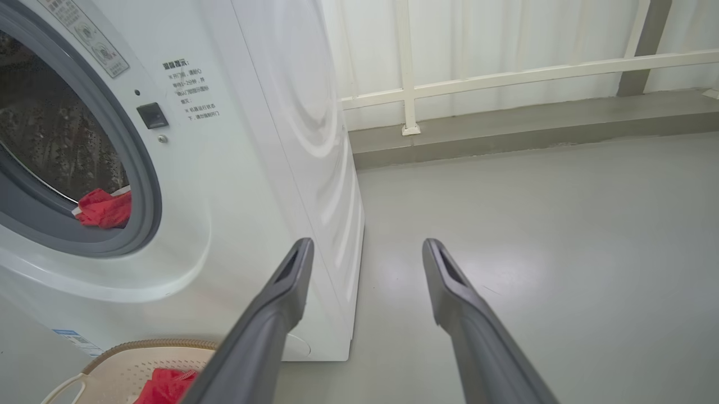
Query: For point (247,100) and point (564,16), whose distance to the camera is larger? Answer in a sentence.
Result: It would be point (564,16).
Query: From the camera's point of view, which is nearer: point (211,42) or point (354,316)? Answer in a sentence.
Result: Point (211,42) is closer to the camera.
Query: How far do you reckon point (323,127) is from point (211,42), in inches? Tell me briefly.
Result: Looks like 11.3 inches.
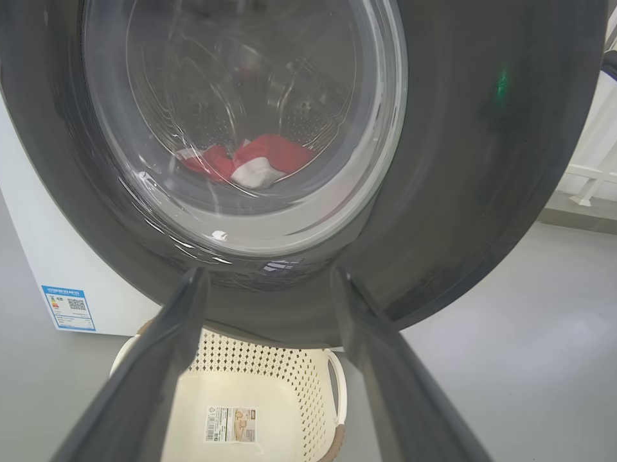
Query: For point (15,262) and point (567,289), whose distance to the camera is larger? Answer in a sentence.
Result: It would be point (567,289).
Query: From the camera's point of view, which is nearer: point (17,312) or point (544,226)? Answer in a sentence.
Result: Point (17,312) is closer to the camera.
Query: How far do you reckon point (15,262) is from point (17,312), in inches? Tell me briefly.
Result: Looks like 6.7 inches.
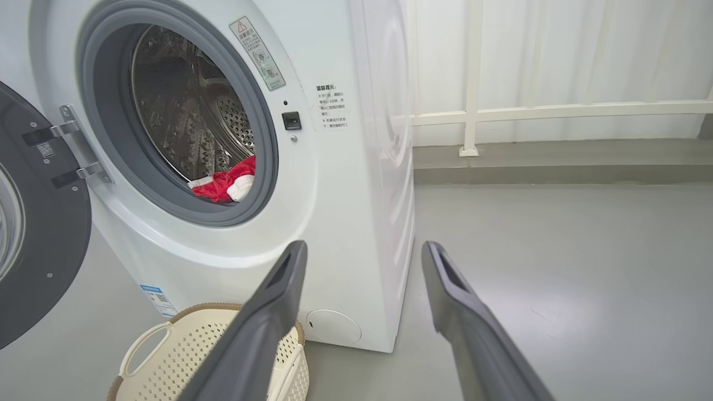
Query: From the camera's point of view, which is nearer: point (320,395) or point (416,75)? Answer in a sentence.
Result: Point (320,395) is closer to the camera.
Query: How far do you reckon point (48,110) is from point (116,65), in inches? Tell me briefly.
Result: Looks like 5.7 inches.
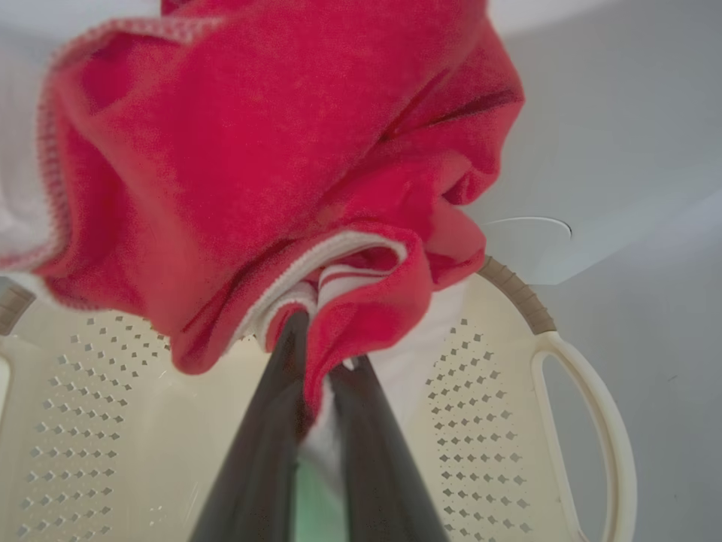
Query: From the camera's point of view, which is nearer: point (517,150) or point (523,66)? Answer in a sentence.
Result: Point (523,66) is closer to the camera.
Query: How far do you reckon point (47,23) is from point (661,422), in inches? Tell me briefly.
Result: Looks like 23.4 inches.
